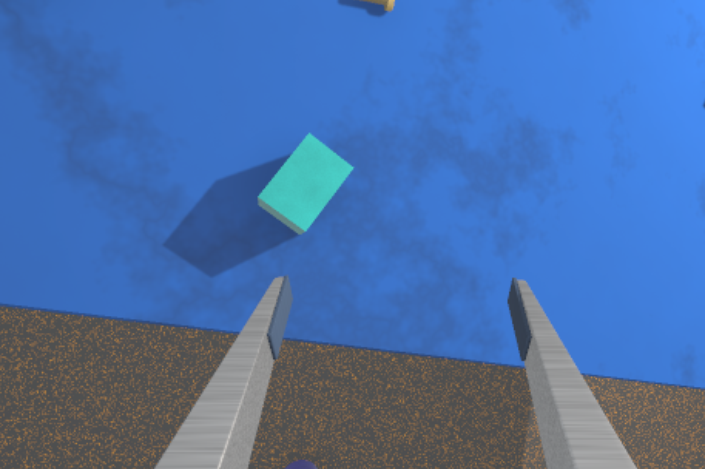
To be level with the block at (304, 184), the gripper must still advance 6.9 in.
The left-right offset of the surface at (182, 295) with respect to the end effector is 6.3 in to the left.
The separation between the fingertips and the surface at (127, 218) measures 11.0 in.
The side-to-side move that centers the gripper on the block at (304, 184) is 2.6 in to the left.
